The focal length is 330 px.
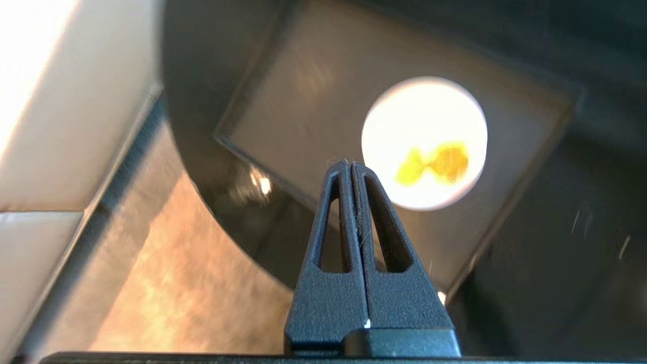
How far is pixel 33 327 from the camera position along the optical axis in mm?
1229

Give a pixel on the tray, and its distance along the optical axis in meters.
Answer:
(304, 100), 0.436 meters

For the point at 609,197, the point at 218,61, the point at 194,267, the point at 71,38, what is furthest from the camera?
the point at 194,267

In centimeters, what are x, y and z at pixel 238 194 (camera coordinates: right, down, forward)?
(-12.3, 1.7, 45.9)

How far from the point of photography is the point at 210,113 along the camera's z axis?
1.608ft

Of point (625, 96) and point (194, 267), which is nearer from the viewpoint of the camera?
point (625, 96)

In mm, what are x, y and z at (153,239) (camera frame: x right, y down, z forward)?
(-568, 188, 1071)

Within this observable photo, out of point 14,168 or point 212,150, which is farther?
point 14,168

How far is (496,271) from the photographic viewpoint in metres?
0.34

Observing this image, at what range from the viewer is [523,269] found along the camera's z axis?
13.08 inches

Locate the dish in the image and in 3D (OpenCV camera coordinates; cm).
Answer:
(424, 142), at (10.9, -4.4, 36.2)

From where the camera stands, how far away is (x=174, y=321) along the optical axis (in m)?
1.01

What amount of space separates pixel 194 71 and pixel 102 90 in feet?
1.56

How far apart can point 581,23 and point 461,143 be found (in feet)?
0.57

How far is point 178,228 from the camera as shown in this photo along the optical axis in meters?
1.04

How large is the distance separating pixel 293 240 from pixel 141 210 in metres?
0.90

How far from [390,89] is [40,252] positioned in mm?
1100

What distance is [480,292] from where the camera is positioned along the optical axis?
344 mm

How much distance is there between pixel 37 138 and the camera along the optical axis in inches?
29.64
